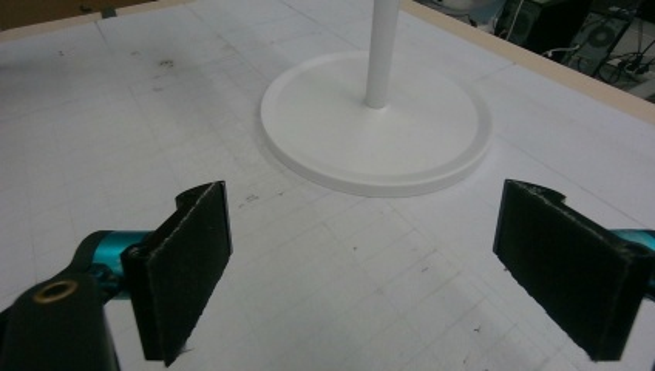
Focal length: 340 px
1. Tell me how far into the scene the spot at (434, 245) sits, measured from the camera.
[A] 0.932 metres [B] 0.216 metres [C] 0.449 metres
[B] 0.216 metres
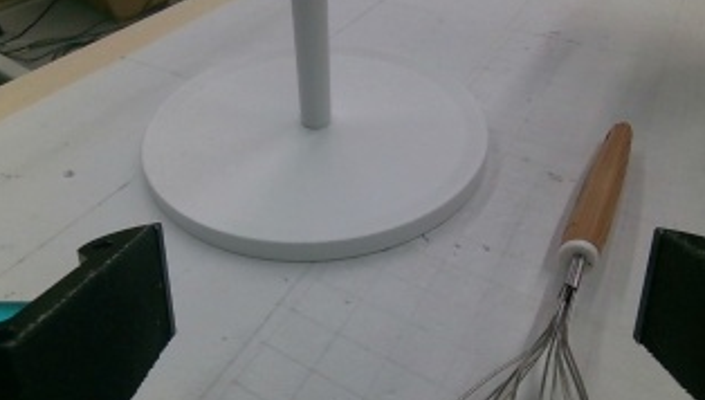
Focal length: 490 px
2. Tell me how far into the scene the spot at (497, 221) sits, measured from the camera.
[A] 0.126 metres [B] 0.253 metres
[B] 0.253 metres
